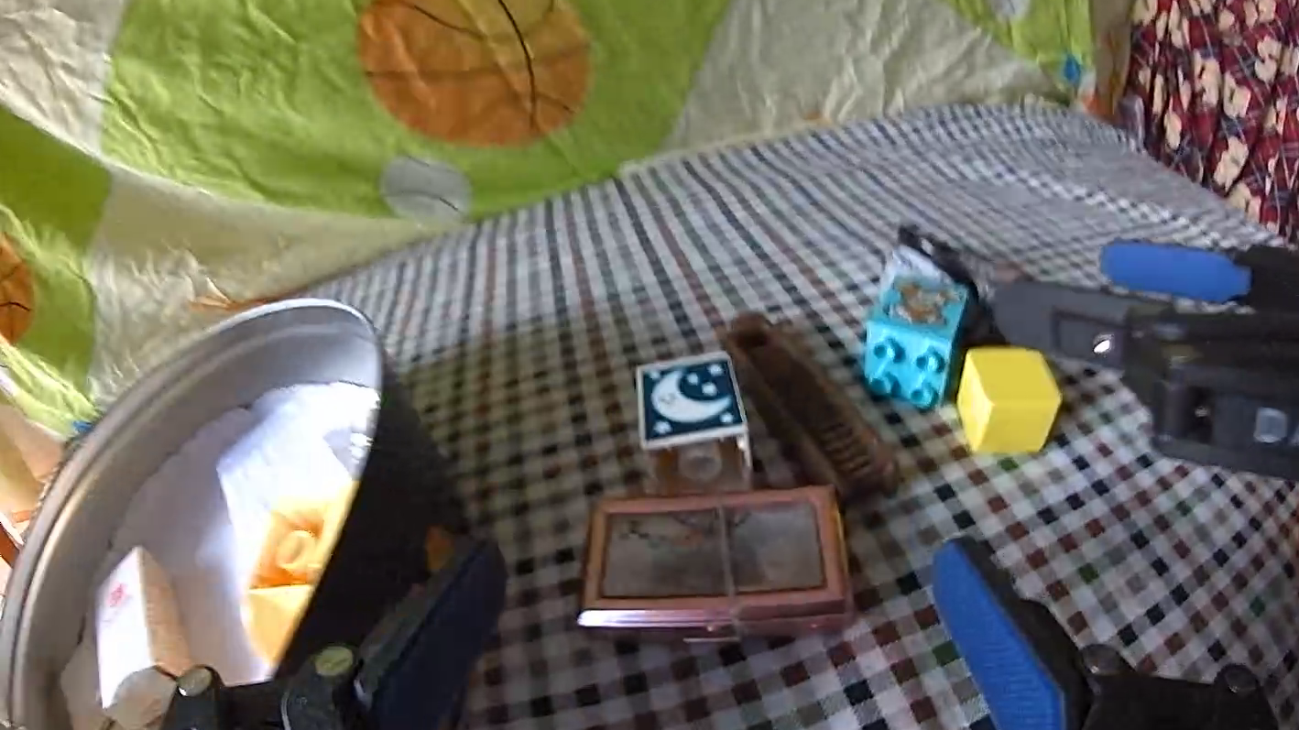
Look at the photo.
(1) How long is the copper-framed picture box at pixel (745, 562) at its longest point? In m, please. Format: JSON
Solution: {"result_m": 0.071}
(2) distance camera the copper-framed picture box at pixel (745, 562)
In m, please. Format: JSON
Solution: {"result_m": 0.144}
